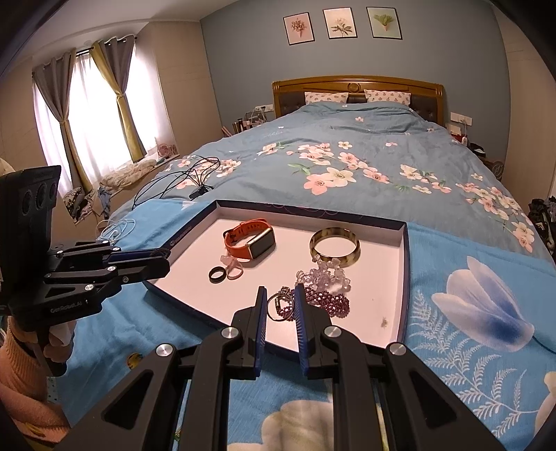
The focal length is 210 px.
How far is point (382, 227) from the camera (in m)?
0.25
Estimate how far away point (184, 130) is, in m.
2.16
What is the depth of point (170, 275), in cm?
26.4
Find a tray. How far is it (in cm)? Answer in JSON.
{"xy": [379, 293], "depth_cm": 19.7}
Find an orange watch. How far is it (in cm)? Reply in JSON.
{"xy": [263, 240], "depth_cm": 26.6}
